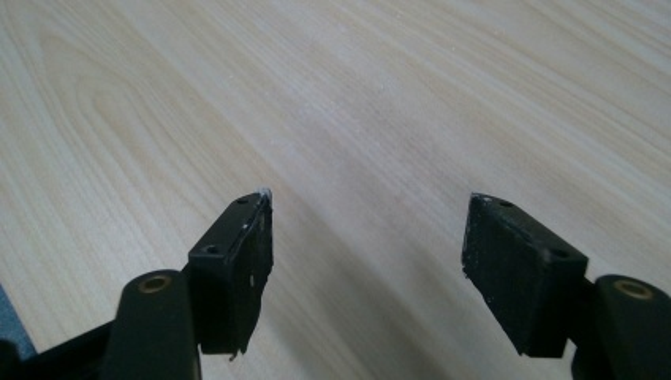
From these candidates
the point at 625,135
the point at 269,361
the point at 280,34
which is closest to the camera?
the point at 269,361

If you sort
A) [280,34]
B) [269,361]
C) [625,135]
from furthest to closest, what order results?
1. [280,34]
2. [625,135]
3. [269,361]

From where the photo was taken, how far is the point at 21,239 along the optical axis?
0.455 ft

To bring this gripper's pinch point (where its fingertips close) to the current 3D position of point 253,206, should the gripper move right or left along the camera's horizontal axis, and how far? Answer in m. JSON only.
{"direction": "left", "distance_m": 0.029}

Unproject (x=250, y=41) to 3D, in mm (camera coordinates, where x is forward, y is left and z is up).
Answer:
(166, 41, 72)

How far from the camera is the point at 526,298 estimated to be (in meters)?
0.072

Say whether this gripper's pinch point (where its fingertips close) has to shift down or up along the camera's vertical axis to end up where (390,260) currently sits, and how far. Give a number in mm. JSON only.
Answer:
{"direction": "down", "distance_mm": 20}

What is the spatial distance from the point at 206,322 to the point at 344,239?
0.224 ft

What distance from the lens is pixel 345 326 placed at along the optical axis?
4.73 inches

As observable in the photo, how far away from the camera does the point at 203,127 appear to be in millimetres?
151

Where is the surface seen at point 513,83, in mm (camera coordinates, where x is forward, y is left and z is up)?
(150, -78, 47)

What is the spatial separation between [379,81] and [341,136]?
0.106 feet

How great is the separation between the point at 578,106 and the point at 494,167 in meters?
0.047

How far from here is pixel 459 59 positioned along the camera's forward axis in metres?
0.156

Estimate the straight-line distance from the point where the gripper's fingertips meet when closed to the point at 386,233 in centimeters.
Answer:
2.3

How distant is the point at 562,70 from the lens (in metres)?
0.150

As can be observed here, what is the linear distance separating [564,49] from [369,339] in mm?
151

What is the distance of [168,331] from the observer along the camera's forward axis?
0.054 meters

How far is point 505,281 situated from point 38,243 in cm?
17.0

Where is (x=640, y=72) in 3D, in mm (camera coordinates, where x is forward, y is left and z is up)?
(148, -133, 51)

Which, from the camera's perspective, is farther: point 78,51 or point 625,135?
point 78,51

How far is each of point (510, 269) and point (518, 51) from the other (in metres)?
0.120

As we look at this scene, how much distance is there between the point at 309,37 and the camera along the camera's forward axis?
16.5cm

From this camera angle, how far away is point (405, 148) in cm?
14.2

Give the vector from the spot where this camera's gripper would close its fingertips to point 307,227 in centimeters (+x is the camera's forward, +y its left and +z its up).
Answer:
(2.1, 1.9, -0.8)

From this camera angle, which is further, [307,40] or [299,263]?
[307,40]

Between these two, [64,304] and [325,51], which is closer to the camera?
[64,304]
